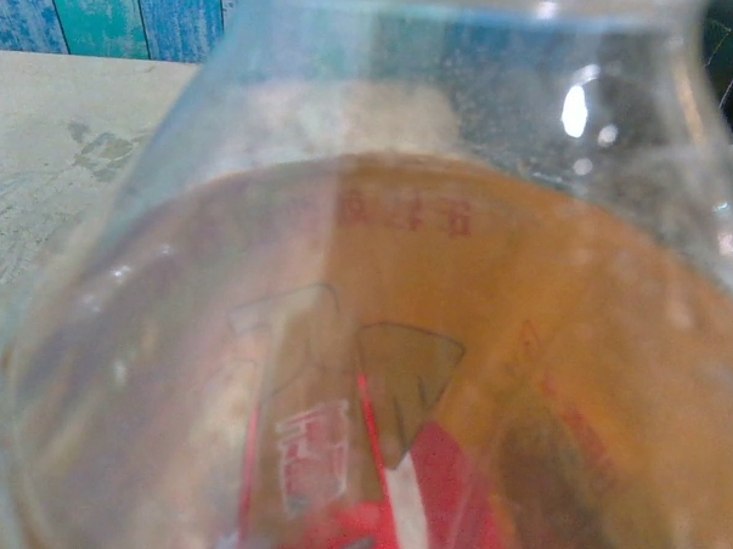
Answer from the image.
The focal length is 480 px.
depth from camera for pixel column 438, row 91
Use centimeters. 37.2 centimeters
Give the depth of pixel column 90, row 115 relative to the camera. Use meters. 0.357 meters
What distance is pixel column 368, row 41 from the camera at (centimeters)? 37.4 centimeters
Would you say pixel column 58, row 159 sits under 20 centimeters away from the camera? no
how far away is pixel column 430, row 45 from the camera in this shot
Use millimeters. 376 millimeters
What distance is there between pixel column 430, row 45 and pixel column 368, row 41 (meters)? 0.049 meters
